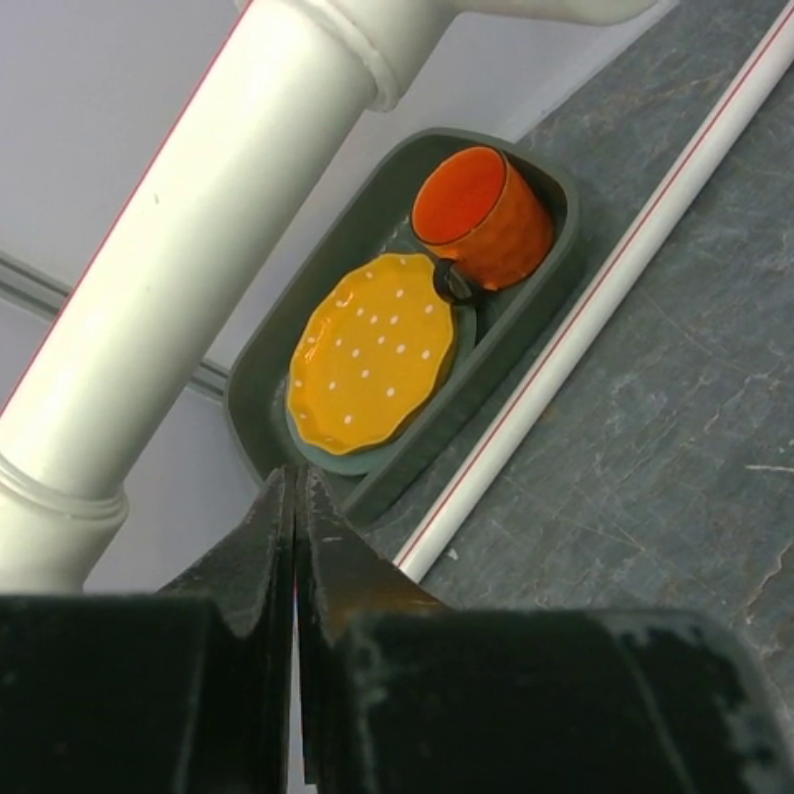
Is it the orange mug or the yellow dotted plate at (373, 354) that's closer to the gripper fingers?

Nearer: the orange mug

